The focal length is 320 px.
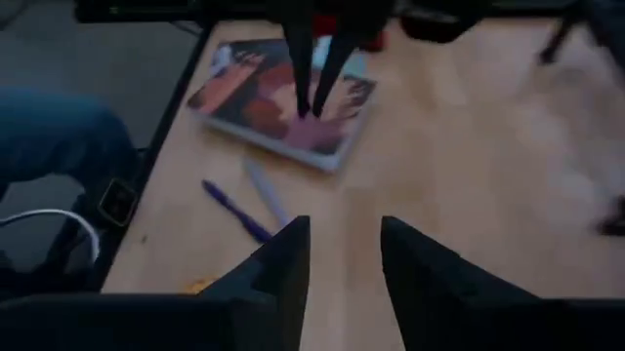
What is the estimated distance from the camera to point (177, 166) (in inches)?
15.83

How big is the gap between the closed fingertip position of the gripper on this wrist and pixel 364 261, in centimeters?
22.6

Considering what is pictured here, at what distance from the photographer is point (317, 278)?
0.31 metres

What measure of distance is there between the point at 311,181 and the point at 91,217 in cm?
23.2

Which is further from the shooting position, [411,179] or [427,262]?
[411,179]

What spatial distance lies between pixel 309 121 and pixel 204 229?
0.573 ft

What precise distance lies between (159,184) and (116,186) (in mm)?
61

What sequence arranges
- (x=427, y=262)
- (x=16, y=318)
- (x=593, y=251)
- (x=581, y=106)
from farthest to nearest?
(x=581, y=106), (x=593, y=251), (x=427, y=262), (x=16, y=318)

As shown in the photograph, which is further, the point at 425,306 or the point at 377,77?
the point at 377,77

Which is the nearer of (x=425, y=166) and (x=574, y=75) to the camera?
(x=425, y=166)

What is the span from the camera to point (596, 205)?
1.148 ft

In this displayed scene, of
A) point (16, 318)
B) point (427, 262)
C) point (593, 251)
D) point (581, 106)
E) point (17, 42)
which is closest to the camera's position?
point (16, 318)

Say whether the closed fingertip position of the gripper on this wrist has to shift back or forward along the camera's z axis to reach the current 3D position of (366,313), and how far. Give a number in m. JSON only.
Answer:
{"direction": "forward", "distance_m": 0.183}

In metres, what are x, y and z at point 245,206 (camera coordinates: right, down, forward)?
(-0.079, 0.033, 0.365)

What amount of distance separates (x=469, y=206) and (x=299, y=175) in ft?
0.65

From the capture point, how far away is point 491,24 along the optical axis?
57.8 centimetres

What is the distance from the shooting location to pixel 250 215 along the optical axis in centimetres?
35.7

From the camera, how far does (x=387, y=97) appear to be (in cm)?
46.8

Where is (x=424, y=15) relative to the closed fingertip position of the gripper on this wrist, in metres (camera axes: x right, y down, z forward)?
(0.066, -0.131, 0.109)

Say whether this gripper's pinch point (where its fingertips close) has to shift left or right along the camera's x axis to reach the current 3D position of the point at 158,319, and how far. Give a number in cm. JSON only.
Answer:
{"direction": "left", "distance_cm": 2.7}

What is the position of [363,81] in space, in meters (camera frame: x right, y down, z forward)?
(0.069, -0.133, 0.441)

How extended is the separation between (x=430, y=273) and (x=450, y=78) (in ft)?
1.61

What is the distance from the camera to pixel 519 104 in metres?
0.45

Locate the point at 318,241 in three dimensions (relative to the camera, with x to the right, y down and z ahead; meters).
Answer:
(0.005, 0.068, 0.337)

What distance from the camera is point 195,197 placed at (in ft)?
1.23

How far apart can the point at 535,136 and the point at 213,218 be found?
0.42 meters

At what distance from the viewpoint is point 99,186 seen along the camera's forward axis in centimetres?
31.8
